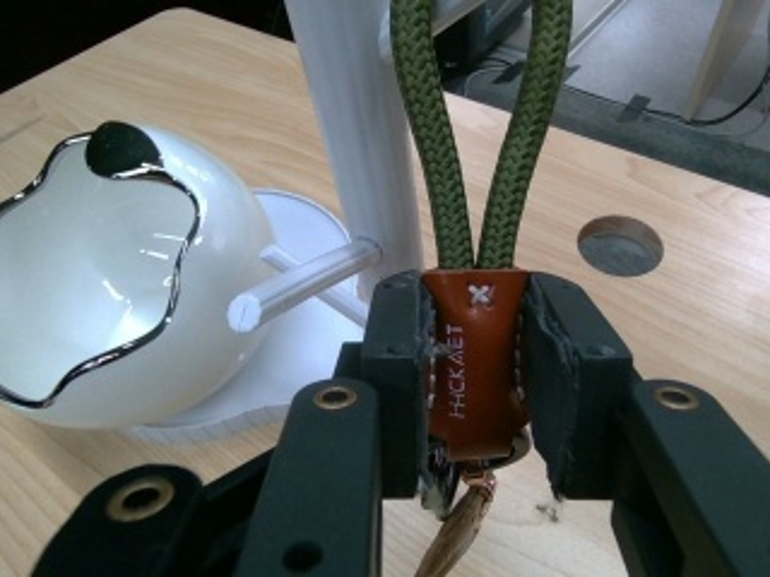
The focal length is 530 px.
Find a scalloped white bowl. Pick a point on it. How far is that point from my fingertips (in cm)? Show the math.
Where the fingertips would meet: at (473, 318), depth ≈ 11.2 cm
Scalloped white bowl: at (111, 258), depth ≈ 27.6 cm
Forward = object depth - fingertip depth = 27.6 - 11.2 = 16.4 cm
Right of the fingertips ≈ -17.9 cm
Down from the fingertips ≈ -2.2 cm
Total distance = √(forward² + right² + down²) = √(16.4² + (-17.9)² + (-2.2)²) = 24.4 cm
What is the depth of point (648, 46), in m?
1.657
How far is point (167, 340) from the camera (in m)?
0.190
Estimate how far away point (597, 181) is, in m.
0.347
